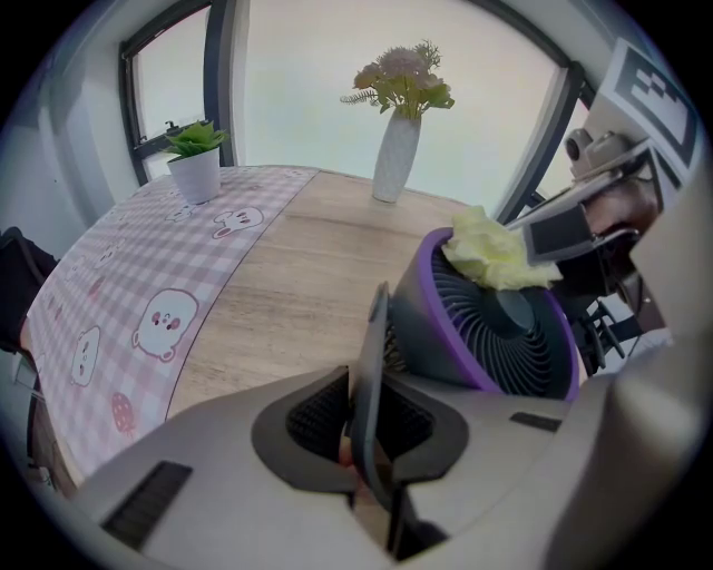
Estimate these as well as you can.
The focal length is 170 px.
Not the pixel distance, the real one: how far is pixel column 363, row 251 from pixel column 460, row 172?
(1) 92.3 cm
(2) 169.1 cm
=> (1) 92.3 cm
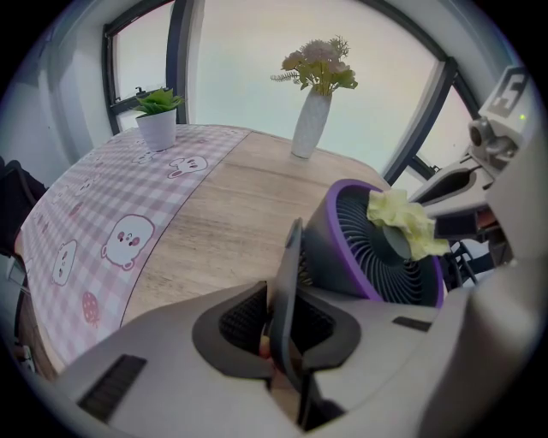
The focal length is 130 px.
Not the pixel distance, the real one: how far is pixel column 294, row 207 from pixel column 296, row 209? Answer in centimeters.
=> 0.4 cm
